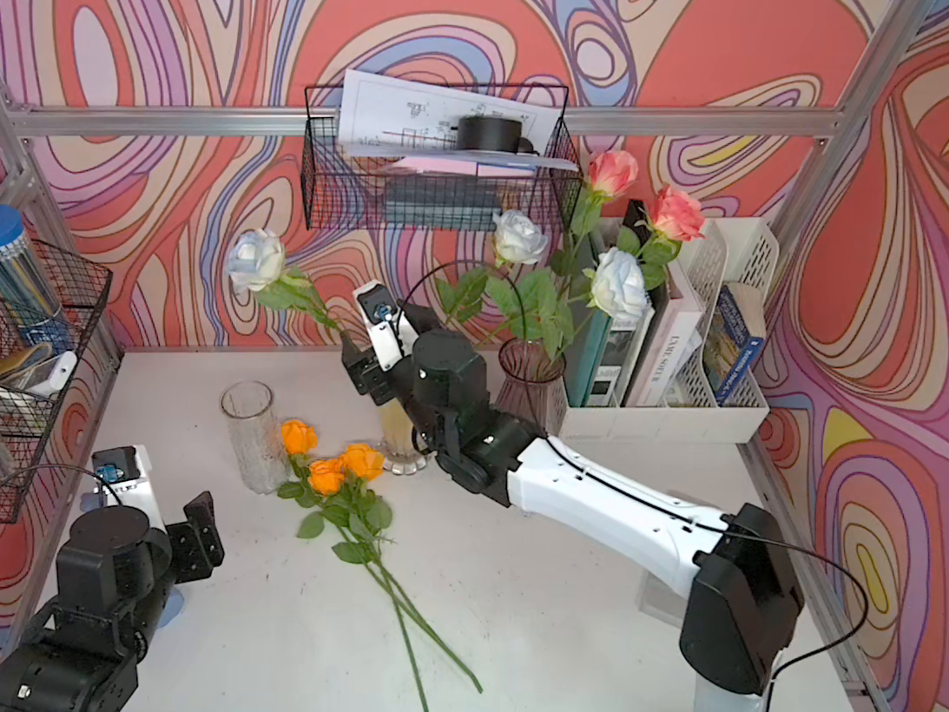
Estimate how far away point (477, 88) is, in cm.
90.8
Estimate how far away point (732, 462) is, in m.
1.07
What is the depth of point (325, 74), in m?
0.89
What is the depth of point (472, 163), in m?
0.80
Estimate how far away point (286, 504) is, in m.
1.00
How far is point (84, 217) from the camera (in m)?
1.04
